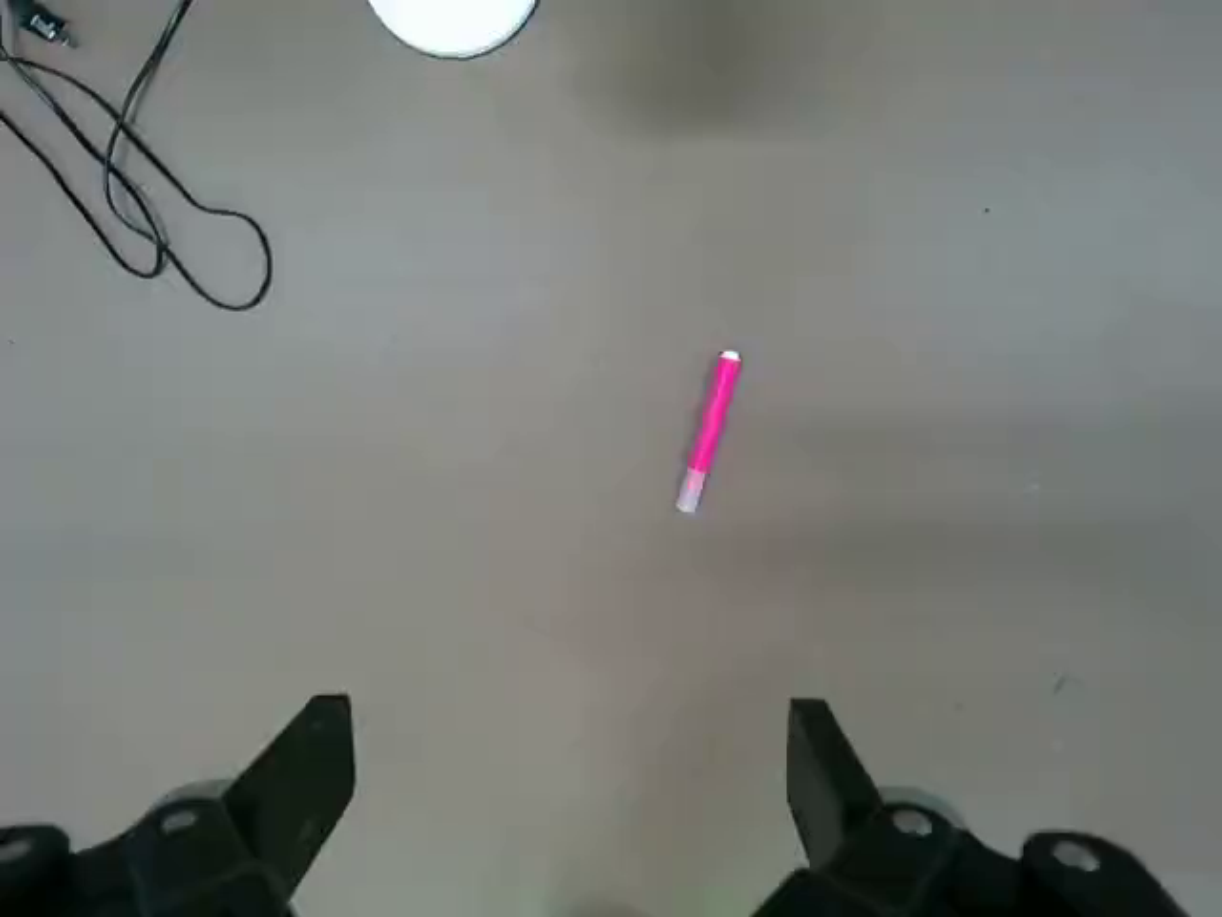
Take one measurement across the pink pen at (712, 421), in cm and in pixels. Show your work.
Physical size ≈ 13.4 cm
Edge pixels: (686, 513), (732, 351)
Size in the image = √((732 - 686)² + (513 - 351)²) = 168 px
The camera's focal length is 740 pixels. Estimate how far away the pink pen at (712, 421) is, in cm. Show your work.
Distance from the camera = focal length × physical size / size in the image = 740 × 13.4 / 168 = 59.0 cm
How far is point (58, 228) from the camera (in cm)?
59.0
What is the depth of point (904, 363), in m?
0.58
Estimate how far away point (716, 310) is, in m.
0.58
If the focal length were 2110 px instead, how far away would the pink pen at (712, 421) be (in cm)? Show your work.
Distance from the camera = focal length × physical size / size in the image = 2110 × 13.4 / 168 = 168.3 cm
